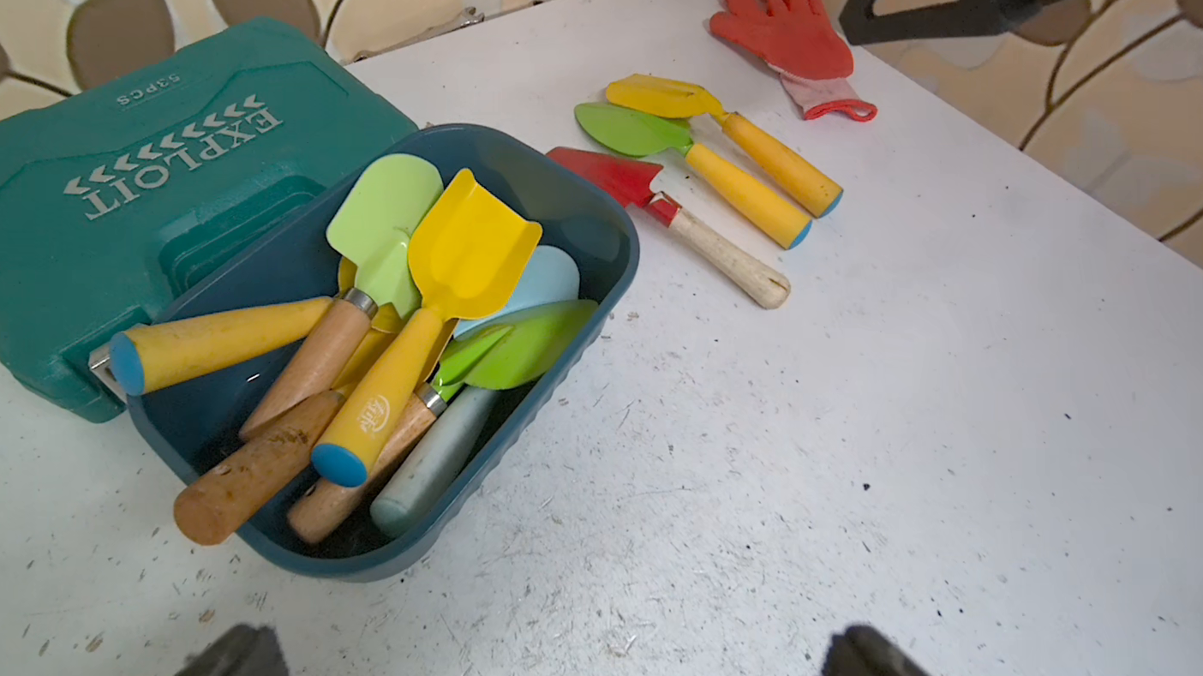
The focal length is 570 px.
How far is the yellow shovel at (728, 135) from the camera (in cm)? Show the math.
True size ≈ 19.8 cm
Edge pixels: (626, 78), (839, 197)
Size in pixels = √((839 - 626)² + (197 - 78)²) = 244 px
Depth = focal length × true size / size in pixels = 570 × 19.8 / 244 = 46.3 cm
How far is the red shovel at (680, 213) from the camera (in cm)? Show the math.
True size ≈ 17.0 cm
Edge pixels: (591, 151), (789, 291)
Size in pixels = √((789 - 591)² + (291 - 151)²) = 242 px
Depth = focal length × true size / size in pixels = 570 × 17.0 / 242 = 40.0 cm
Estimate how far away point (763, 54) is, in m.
0.551
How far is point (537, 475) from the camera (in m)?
0.314
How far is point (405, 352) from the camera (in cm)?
28.7
